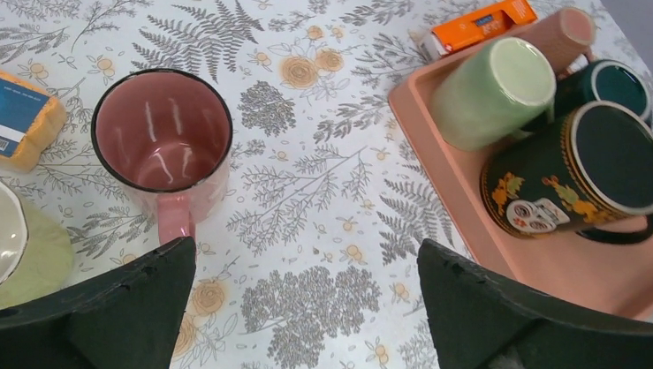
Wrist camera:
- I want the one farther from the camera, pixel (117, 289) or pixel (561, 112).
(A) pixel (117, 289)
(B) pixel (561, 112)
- B
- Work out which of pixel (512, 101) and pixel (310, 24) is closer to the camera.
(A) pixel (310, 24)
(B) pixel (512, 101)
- B
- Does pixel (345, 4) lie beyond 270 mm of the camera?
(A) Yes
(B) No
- A
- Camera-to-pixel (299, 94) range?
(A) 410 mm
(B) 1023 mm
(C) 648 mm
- A
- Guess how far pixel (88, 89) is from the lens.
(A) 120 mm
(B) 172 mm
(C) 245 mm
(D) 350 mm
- D
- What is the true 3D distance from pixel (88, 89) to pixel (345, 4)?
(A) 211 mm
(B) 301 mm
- B
